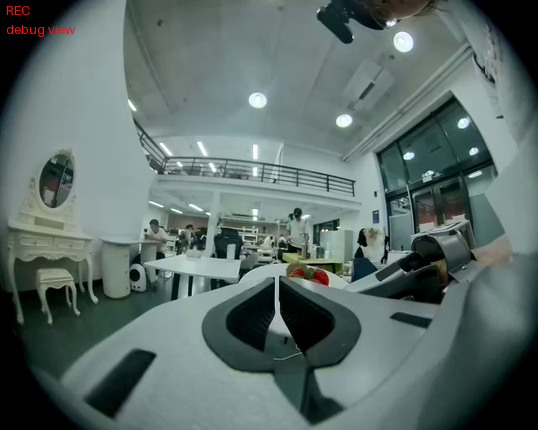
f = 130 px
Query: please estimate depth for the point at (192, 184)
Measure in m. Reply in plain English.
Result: Estimated at 3.96 metres.
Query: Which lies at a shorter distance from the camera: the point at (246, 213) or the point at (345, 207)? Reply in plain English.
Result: The point at (345, 207) is nearer.
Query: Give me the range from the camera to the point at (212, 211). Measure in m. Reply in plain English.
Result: Estimated at 3.84 metres.
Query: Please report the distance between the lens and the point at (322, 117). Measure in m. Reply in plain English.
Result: Its depth is about 4.43 metres.
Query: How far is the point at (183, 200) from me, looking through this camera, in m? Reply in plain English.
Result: It's about 5.55 metres away.
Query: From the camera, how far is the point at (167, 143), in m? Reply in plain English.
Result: 5.58 metres.
